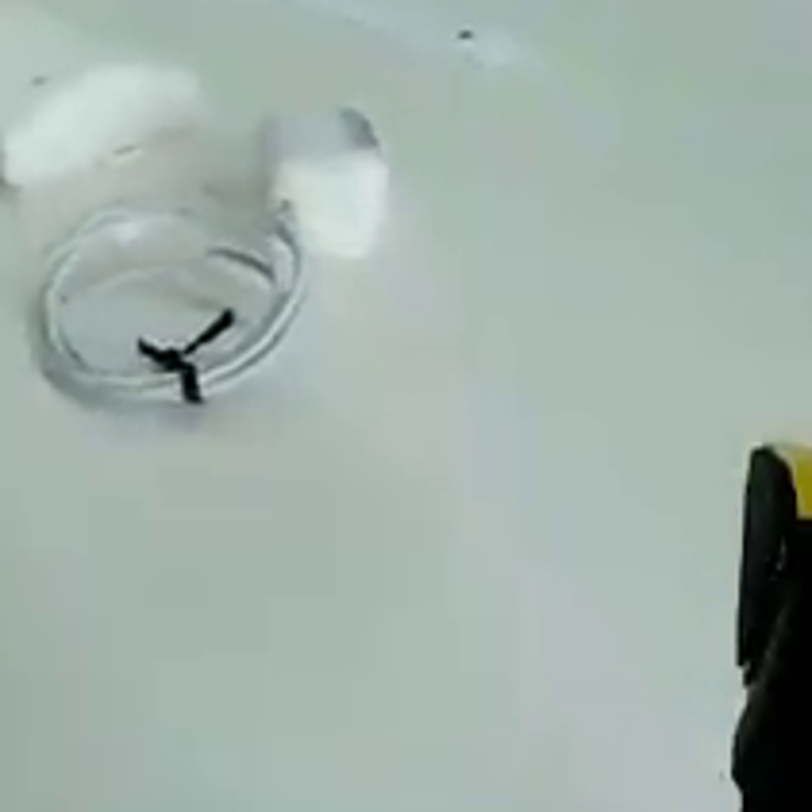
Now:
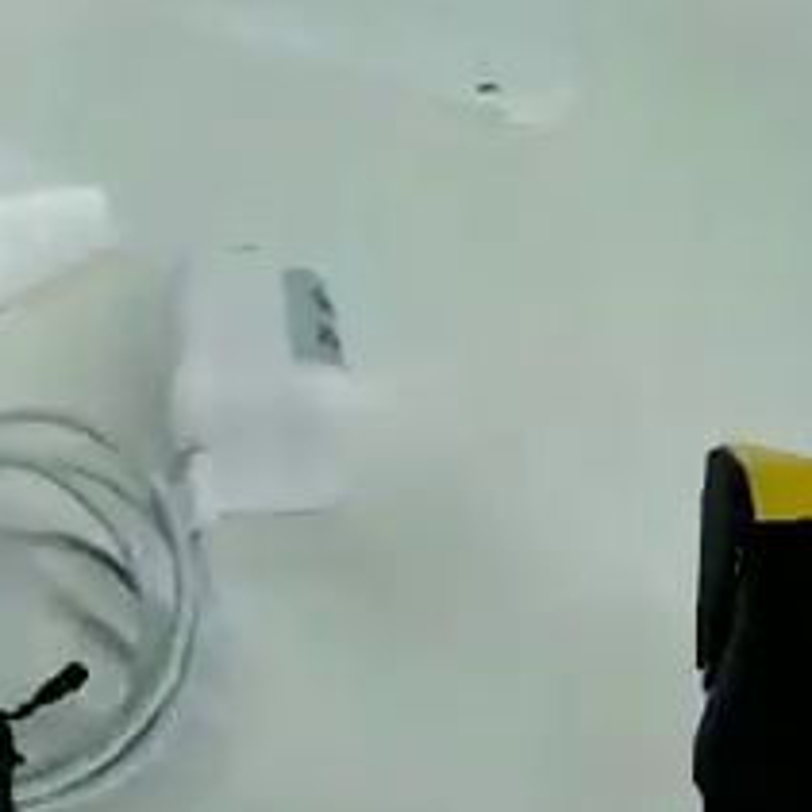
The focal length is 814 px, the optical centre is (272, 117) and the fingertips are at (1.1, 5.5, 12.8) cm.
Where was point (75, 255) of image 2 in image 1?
[179, 121]
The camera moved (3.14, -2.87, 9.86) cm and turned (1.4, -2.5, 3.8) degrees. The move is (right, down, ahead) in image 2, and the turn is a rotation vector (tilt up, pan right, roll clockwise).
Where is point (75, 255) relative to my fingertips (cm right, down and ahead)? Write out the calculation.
In image 1: (179, 121)
Lens distortion: small
With the camera's turn undone = (179, 121) rotated by (-1.4, 2.5, -3.8) degrees = (216, 146)
Shift in x = 216 - 75 = 141 px
Pixels from centre = 216 - 272 = -56 px
Depth = (focal length × move right - pixels from centre × move ahead) / shift = (814 × 3.14 - (-56) × 9.86) / 141 = (2555.96 - (-552.16)) / 141 = 3108.12 / 141 = 22.0 cm
Right of the camera ≈ -5.5 cm
Down from the camera ≈ 3.9 cm
Offset = (right, down, depth) - fingertips = (-5.5, 3.9, 22.0) - (1.1, 5.5, 12.8) = (-6.6, -1.6, 9.2) cm
Would closing now pinch that exact spot? no
